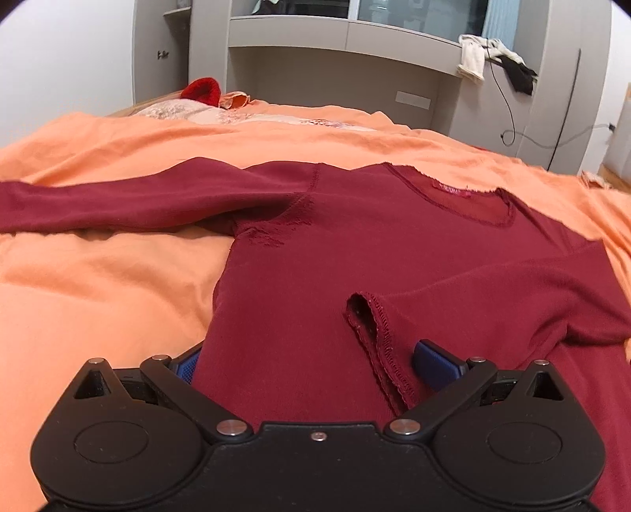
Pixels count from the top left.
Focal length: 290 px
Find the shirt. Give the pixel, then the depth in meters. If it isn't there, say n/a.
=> 355,256, 0.234 metres
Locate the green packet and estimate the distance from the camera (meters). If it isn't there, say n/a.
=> n/a
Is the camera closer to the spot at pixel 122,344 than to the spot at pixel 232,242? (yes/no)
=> yes
